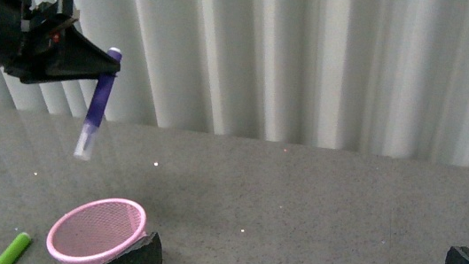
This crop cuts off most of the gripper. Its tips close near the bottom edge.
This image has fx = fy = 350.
Measured against the claw, the cup lies left.
The depth of the purple pen is 382 mm.
From where the picture was taken, the cup is about 379 mm away.
